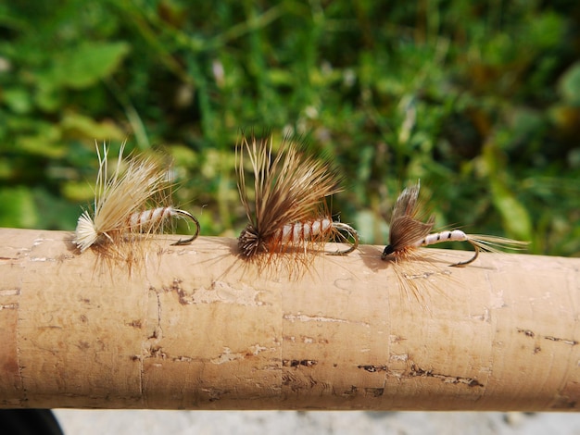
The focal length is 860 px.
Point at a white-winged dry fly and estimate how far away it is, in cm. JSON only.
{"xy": [128, 204], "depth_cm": 10.6}
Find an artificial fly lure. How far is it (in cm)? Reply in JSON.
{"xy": [422, 232], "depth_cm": 10.7}
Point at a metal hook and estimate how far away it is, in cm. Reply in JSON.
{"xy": [196, 228], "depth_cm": 10.4}
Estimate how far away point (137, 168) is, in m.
0.110
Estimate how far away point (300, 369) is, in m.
0.100
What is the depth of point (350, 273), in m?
0.103
